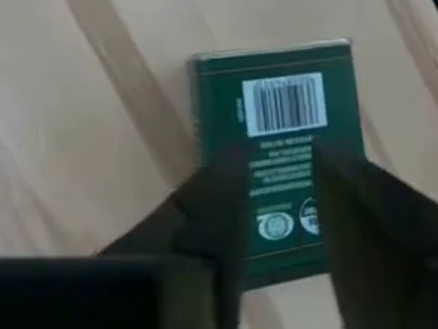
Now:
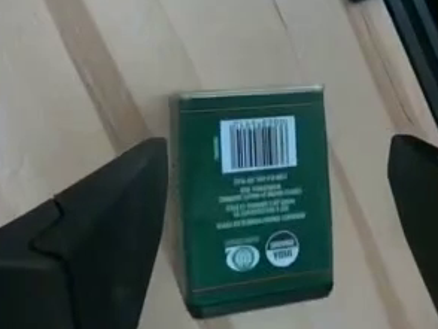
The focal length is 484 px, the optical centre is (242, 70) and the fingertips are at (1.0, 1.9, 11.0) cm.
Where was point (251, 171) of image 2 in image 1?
[278, 134]
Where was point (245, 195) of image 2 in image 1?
[274, 159]
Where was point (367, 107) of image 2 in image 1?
[398, 64]
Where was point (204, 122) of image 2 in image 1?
[225, 84]
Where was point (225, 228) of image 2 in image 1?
[255, 195]
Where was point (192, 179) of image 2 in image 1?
[218, 144]
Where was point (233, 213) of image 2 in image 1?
[262, 179]
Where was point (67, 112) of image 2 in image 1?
[82, 86]
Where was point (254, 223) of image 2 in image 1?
[285, 189]
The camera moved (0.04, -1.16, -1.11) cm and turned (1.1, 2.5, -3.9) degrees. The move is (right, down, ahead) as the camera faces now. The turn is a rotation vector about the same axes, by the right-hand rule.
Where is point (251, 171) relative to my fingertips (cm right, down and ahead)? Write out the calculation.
Same point in image 1: (278, 134)
Lens distortion: small
Corrected for the turn = (278, 134) rotated by (-1.1, -2.5, 3.9) degrees = (252, 145)
Parallax in y = 145 − 171 = -26 px
Pixels from centre = 145 − 70 = 75 px
Depth = (focal length × move down − pixels from centre × move ahead) ÷ parallax = (484 × (-1.16) − 75 × (-1.11)) ÷ (-26) = (-561.44 − (-83.25)) ÷ (-26) = -478.19 ÷ (-26) = 18.4 cm
Right of the camera = (x − centre x) × depth ÷ focal length = (251 − 242) × 18.4 ÷ 484 = 0.3 cm
Down from the camera = (y − centre y) × depth ÷ focal length = (171 − 70) × 18.4 ÷ 484 = 3.8 cm
Offset = (right, down, depth) − fingertips = (0.3, 3.8, 18.4) − (1.0, 1.9, 11.0) = (-0.7, 1.9, 7.4) cm
Between the fingers? no
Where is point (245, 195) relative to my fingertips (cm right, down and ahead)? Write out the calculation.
Same point in image 1: (274, 159)
Lens distortion: small
Corrected for the turn = (274, 159) rotated by (-1.1, -2.5, 3.9) degrees = (246, 170)
Parallax in y = 170 − 195 = -25 px
Pixels from centre = 170 − 70 = 100 px
Depth = (focal length × move down − pixels from centre × move ahead) ÷ parallax = (484 × (-1.16) − 100 × (-1.11)) ÷ (-25) = (-561.44 − (-111)) ÷ (-25) = -450.44 ÷ (-25) = 18.0 cm
Right of the camera = (x − centre x) × depth ÷ focal length = (245 − 242) × 18.0 ÷ 484 = 0.1 cm
Down from the camera = (y − centre y) × depth ÷ focal length = (195 − 70) × 18.0 ÷ 484 = 4.6 cm
Offset = (right, down, depth) − fingertips = (0.1, 4.6, 18.0) − (1.0, 1.9, 11.0) = (-0.9, 2.7, 7.0) cm
Between the fingers? no
